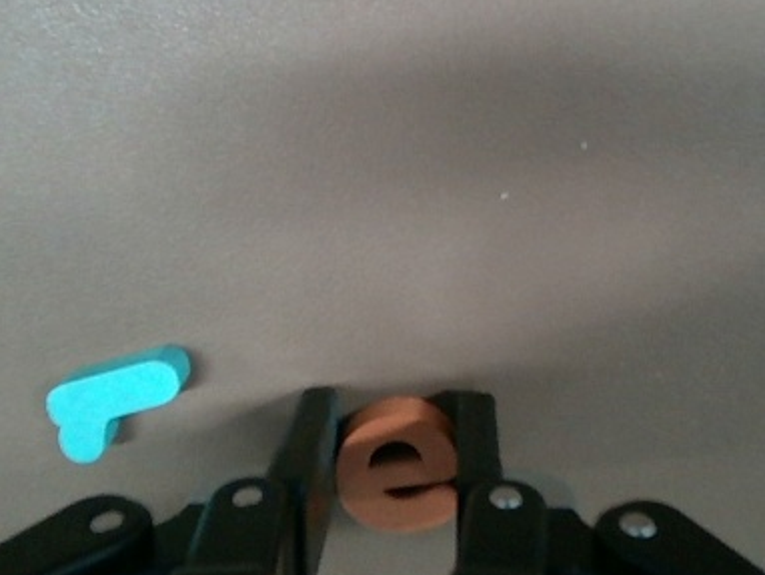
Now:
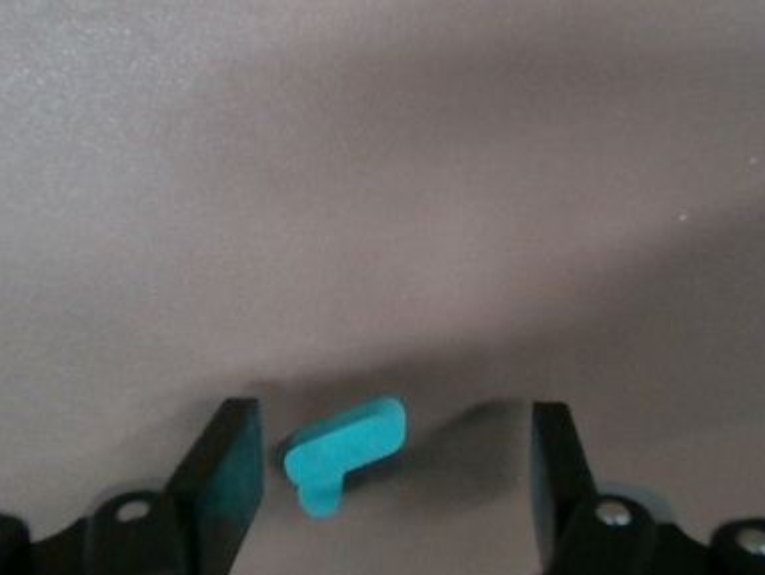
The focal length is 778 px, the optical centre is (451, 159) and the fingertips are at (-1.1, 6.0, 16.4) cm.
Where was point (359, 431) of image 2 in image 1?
[130, 375]
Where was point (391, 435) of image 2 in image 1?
[164, 383]
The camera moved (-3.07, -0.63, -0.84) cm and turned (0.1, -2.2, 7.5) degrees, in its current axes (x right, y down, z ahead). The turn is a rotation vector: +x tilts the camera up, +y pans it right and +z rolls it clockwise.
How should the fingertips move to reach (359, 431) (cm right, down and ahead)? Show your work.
Match in image 1: (130, 375)
Lens distortion: small
Corrected for the turn = (130, 375) rotated by (-0.1, 2.2, -7.5) degrees = (195, 411)
Shift in x = 195 − 359 = -164 px
Pixels from centre = 195 − 451 = -256 px
Depth = (focal length × move right − pixels from centre × move ahead) / shift = (778 × (-3.07) − (-256) × (-0.84)) / (-164) = (-2388.46 − 215.04) / (-164) = -2603.5 / (-164) = 15.9 cm
Right of the camera = (x − centre x) × depth / focal length = (359 − 451) × 15.9 / 778 = -1.9 cm
Down from the camera = (y − centre y) × depth / focal length = (431 − 159) × 15.9 / 778 = 5.6 cm
From the fingertips = (right, down, depth) − fingertips = (-1.9, 5.6, 15.9) − (-1.1, 6.0, 16.4) = (-0.8, -0.4, -0.5) cm
Between the fingers? yes
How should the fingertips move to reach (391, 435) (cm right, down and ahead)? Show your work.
Match in image 1: (164, 383)
Lens distortion: small
Corrected for the turn = (164, 383) rotated by (-0.1, 2.2, -7.5) degrees = (228, 415)
Shift in x = 228 − 391 = -163 px
Pixels from centre = 228 − 451 = -223 px
Depth = (focal length × move right − pixels from centre × move ahead) / shift = (778 × (-3.07) − (-223) × (-0.84)) / (-163) = (-2388.46 − 187.32) / (-163) = -2575.78 / (-163) = 15.8 cm
Right of the camera = (x − centre x) × depth / focal length = (391 − 451) × 15.8 / 778 = -1.2 cm
Down from the camera = (y − centre y) × depth / focal length = (435 − 159) × 15.8 / 778 = 5.6 cm
From the fingertips = (right, down, depth) − fingertips = (-1.2, 5.6, 15.8) − (-1.1, 6.0, 16.4) = (-0.1, -0.4, -0.6) cm
Between the fingers? yes
